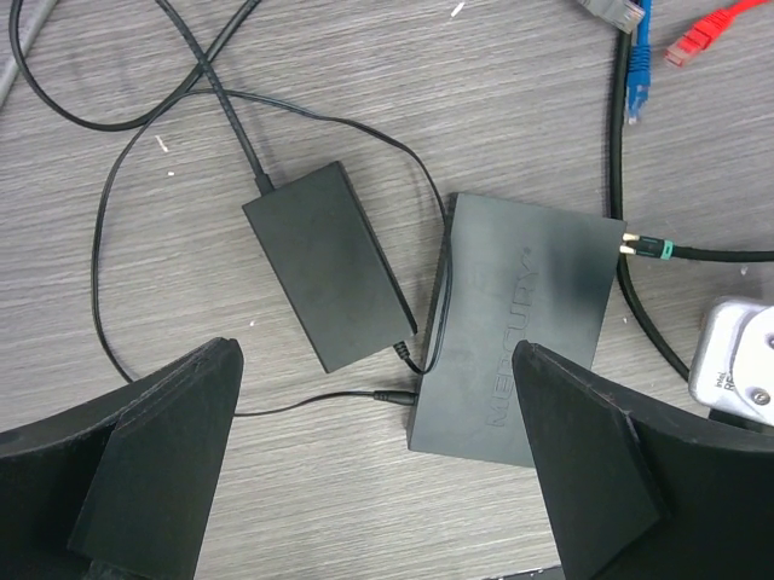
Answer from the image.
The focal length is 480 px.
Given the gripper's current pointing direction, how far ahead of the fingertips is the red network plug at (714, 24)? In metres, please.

0.196

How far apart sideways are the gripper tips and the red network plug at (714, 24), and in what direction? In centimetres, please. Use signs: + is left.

-18.4

